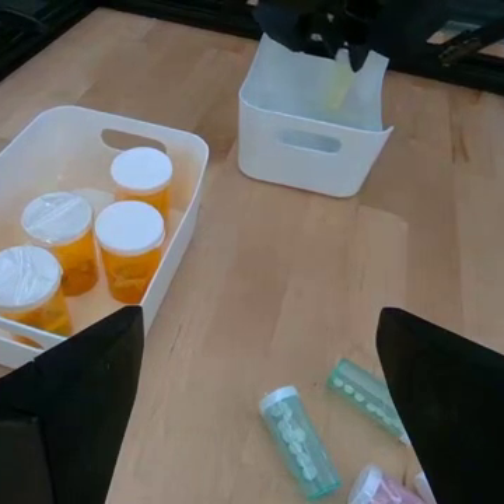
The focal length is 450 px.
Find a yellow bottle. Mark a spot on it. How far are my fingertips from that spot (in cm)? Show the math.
Where the fingertips would meet: at (260, 336), depth ≈ 11.0 cm
Yellow bottle: at (128, 221), depth ≈ 30.7 cm
Ahead = object depth − fingertip depth = 30.7 − 11.0 = 19.7 cm
Right of the fingertips ≈ -7.1 cm
Down from the fingertips ≈ -4.3 cm
Total distance = √(ahead² + right² + down²) = √(19.7² + (-7.1)² + (-4.3)²) = 21.4 cm
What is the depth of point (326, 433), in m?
0.297
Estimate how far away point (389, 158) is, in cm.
50.6
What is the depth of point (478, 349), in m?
0.081
